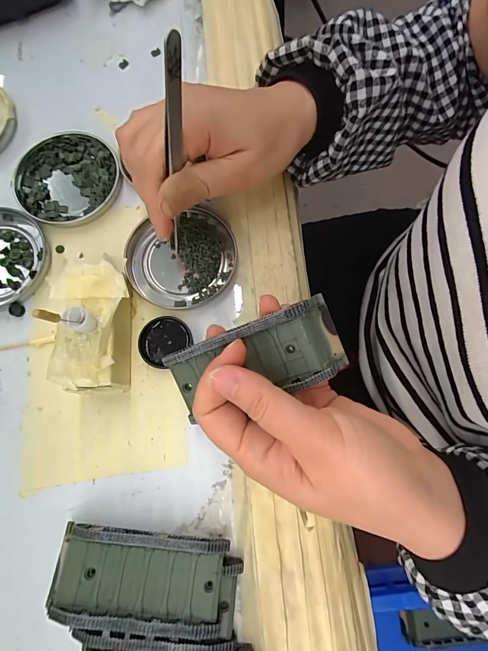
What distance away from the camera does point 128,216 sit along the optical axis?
272 mm

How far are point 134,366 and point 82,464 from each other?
70 millimetres

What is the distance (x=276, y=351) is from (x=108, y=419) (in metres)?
0.129

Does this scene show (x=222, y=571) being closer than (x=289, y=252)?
Yes

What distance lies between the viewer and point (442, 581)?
0.168 m

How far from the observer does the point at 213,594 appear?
0.628 feet

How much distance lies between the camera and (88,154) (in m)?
0.283

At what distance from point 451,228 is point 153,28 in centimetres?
31.5

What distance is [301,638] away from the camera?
0.192 meters

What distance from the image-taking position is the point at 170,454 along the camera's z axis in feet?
0.748

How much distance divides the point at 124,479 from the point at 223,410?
10.0 cm

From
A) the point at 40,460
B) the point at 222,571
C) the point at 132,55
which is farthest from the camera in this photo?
the point at 132,55

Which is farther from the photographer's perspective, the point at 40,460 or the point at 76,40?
the point at 76,40

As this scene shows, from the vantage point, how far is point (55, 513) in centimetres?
22.5

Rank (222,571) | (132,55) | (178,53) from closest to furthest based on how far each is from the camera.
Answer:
1. (178,53)
2. (222,571)
3. (132,55)

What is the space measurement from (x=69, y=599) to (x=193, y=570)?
2.60 inches

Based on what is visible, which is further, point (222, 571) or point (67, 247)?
point (67, 247)

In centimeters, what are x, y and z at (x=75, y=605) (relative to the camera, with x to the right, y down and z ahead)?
(-8.9, 15.0, 18.9)

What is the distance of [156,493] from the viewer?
22.5cm

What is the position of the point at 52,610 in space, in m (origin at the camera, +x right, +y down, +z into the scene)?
(-0.102, 0.153, 0.190)

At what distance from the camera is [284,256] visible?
258mm

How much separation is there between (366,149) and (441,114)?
0.243 ft

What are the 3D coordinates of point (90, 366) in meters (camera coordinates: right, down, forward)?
(-0.091, 0.025, 0.211)
